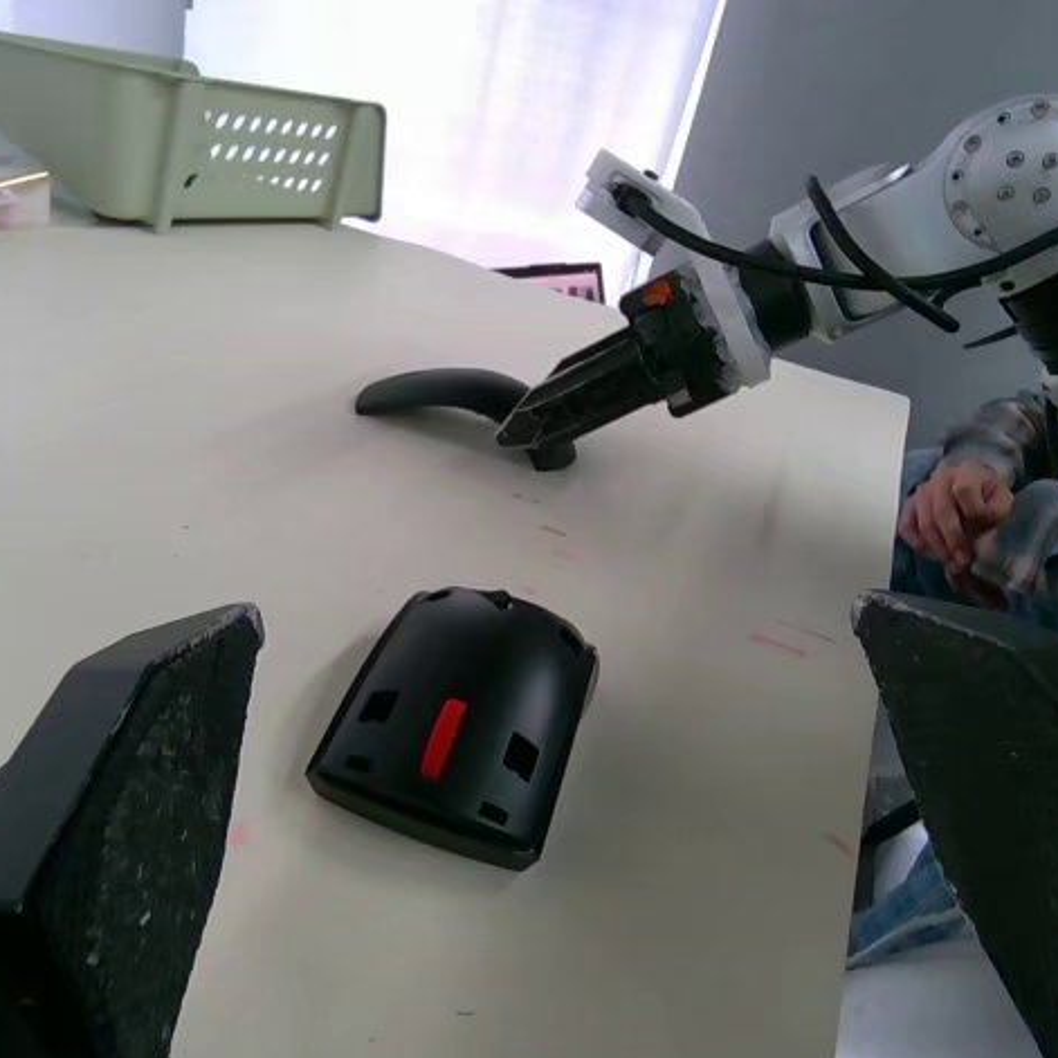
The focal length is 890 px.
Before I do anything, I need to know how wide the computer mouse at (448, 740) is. Best guess: 0.058 meters.
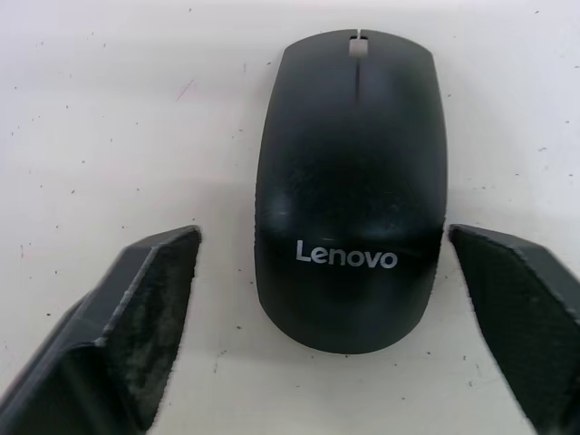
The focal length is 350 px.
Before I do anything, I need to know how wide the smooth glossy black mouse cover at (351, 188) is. Best guess: 0.053 meters.
